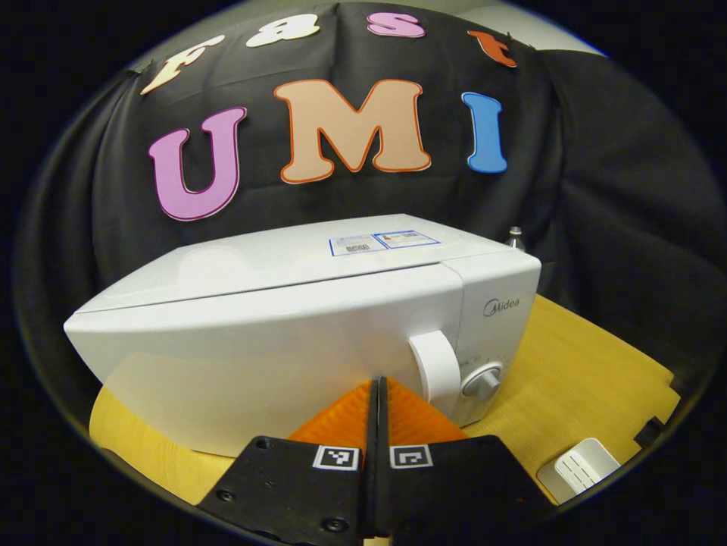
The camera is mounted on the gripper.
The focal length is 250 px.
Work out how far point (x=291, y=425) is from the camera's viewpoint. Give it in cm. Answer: 14.0 cm
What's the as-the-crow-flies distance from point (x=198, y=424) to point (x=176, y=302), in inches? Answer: 4.9 in
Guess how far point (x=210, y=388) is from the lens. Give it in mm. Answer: 116 mm
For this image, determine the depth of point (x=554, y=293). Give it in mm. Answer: 684 mm
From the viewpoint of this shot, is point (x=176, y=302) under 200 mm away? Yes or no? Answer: yes
